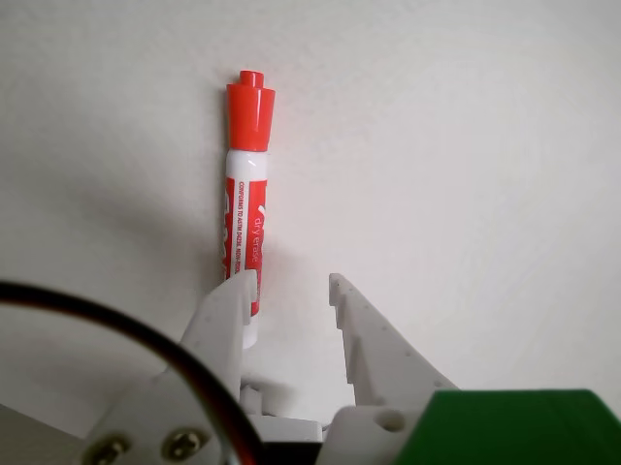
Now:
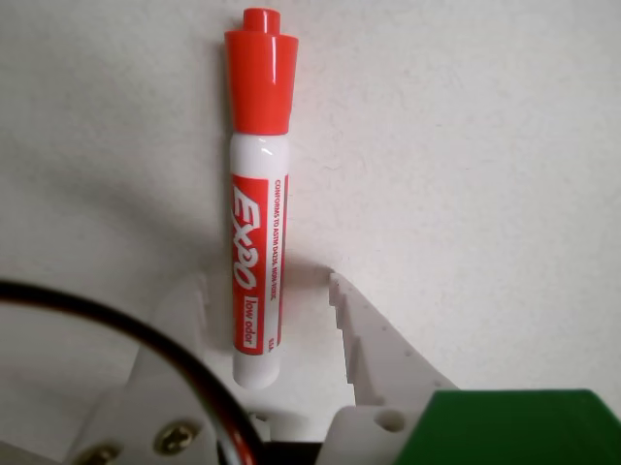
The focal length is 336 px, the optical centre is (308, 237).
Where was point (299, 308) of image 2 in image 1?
[287, 290]
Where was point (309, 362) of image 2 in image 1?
[296, 338]
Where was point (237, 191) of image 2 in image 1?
moved
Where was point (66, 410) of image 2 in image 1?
[89, 386]
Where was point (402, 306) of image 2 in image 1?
[369, 288]
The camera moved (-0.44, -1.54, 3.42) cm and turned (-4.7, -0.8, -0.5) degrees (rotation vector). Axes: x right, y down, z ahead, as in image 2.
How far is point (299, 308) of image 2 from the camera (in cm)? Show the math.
In image 1: (287, 290)
Lens distortion: small
Corrected for the turn = (287, 290) rotated by (4.7, 0.8, 0.5) degrees = (292, 262)
Shift in y = 262 - 308 = -46 px
Pixels from centre = 262 - 237 = 25 px
Depth = (focal length * move down - pixels from centre * move ahead) / shift = (336 * (-1.54) - 25 * 3.42) / (-46) = (-517.44 - 85.5) / (-46) = -602.94 / (-46) = 13.1 cm
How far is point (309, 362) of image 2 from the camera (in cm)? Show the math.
In image 1: (296, 338)
Lens distortion: small
Corrected for the turn = (296, 338) rotated by (4.7, 0.8, 0.5) degrees = (300, 308)
Shift in y = 308 - 362 = -54 px
Pixels from centre = 308 - 237 = 71 px
Depth = (focal length * move down - pixels from centre * move ahead) / shift = (336 * (-1.54) - 71 * 3.42) / (-54) = (-517.44 - 242.82) / (-54) = -760.26 / (-54) = 14.1 cm
